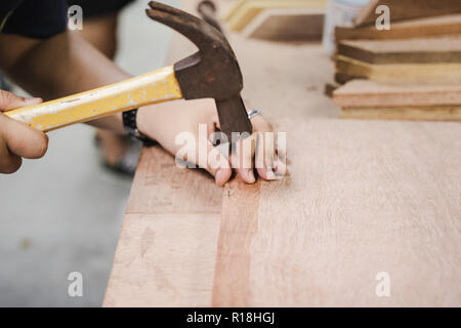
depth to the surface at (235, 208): 0.605 metres
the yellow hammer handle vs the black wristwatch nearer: the yellow hammer handle
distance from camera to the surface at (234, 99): 0.595 metres
